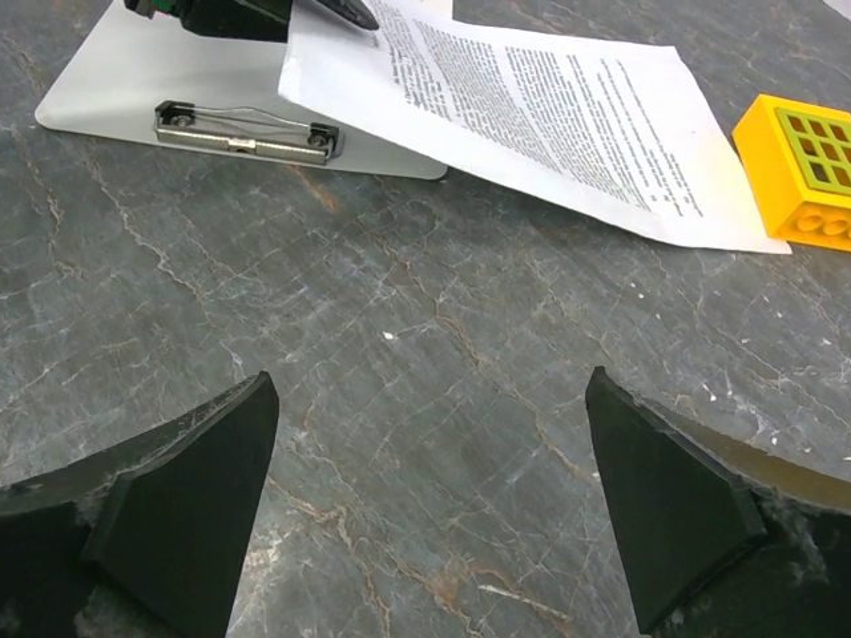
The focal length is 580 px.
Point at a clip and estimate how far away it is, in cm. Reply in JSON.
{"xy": [214, 129], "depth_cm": 31.1}
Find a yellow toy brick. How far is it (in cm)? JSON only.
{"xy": [826, 196], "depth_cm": 31.1}
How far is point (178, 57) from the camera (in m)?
0.339
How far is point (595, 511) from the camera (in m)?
0.225
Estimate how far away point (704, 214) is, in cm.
33.5
